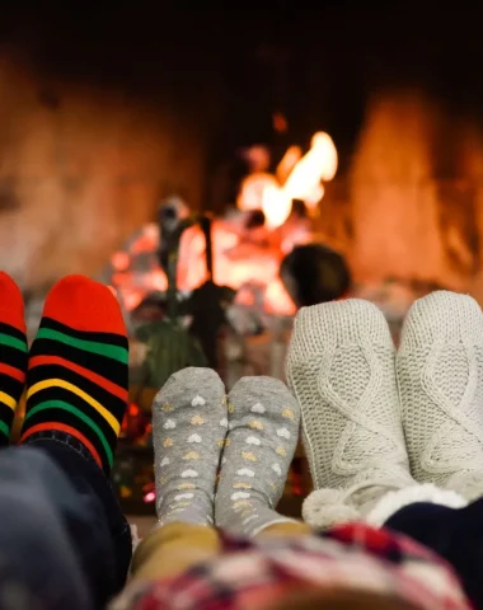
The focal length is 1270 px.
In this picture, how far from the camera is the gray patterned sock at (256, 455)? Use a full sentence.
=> The gray patterned sock at (256, 455) appears at a camera distance of 1.27 m.
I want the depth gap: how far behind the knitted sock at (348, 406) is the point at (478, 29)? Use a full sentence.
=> From the camera, the point at (478, 29) is more distant than the knitted sock at (348, 406) by 0.60 m.
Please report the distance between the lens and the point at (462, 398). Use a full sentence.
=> From the viewpoint of this photo, the point at (462, 398) is 1.27 m away.
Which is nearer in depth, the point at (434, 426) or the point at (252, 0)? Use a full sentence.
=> Looking at the point at (434, 426) and the point at (252, 0), the camera sits closer to the point at (434, 426).
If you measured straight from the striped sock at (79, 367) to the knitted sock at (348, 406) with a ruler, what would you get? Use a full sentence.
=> From the striped sock at (79, 367) to the knitted sock at (348, 406) it is 0.27 m.
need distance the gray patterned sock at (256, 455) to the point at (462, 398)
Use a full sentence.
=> As the crow flies, the gray patterned sock at (256, 455) to the point at (462, 398) is 0.21 m.
